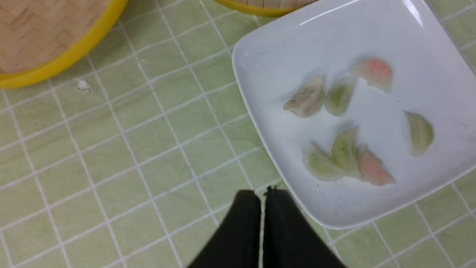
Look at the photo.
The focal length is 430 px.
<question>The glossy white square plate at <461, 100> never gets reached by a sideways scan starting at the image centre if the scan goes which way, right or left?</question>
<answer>left</answer>
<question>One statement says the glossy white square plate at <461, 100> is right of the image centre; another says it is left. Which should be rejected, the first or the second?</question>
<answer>the second</answer>
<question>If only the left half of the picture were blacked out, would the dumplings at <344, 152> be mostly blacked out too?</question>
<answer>no</answer>
